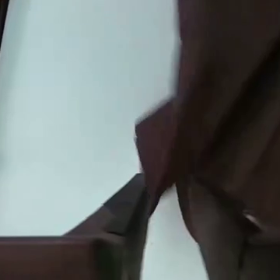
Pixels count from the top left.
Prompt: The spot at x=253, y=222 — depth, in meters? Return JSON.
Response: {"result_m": 0.065}

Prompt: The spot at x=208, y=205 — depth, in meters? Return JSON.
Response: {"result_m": 0.079}

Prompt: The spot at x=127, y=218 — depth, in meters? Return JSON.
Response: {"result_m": 0.067}

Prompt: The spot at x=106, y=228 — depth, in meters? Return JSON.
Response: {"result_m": 0.061}

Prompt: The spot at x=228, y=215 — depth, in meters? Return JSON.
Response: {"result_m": 0.068}

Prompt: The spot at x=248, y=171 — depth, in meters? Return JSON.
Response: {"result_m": 0.169}

